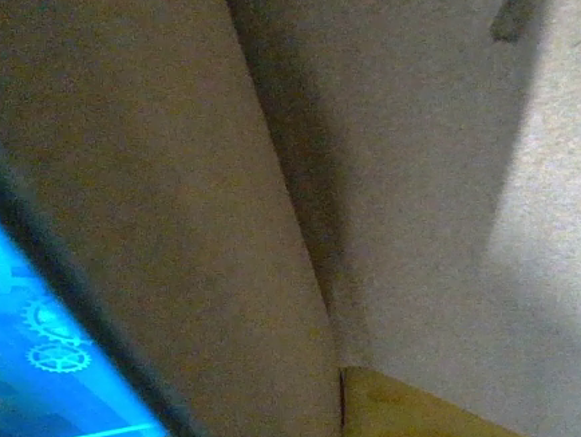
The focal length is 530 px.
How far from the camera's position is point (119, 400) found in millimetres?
839

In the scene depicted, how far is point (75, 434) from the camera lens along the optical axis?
3.010ft

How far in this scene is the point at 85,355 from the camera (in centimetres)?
73.6

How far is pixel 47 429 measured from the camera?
89.1 cm

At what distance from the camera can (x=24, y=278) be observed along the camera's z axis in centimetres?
60.7

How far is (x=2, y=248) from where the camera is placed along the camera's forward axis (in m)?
0.57
